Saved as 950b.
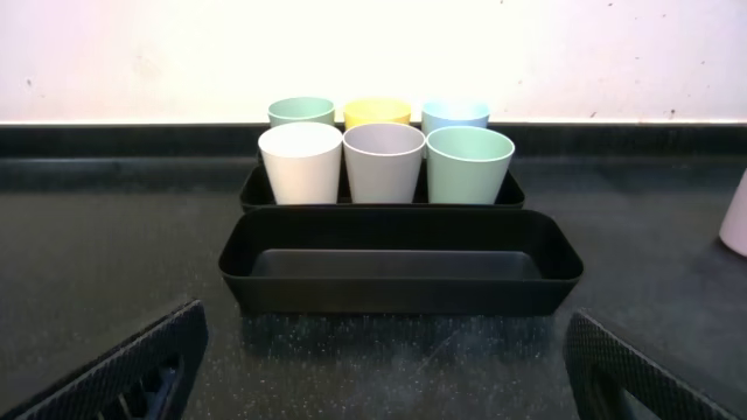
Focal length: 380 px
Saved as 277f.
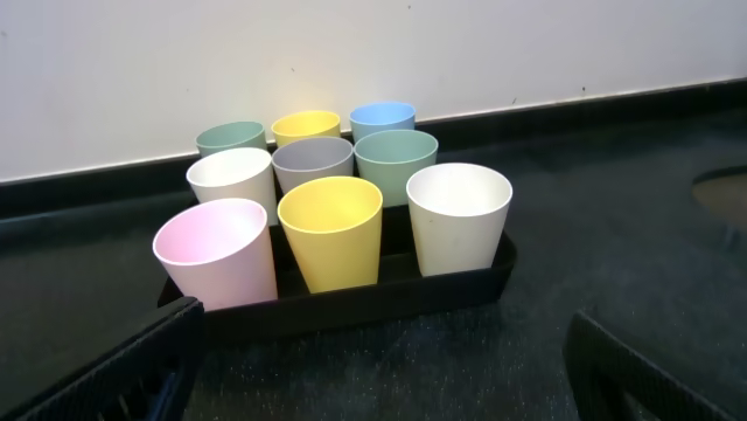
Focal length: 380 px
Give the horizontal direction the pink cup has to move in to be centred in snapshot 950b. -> Left
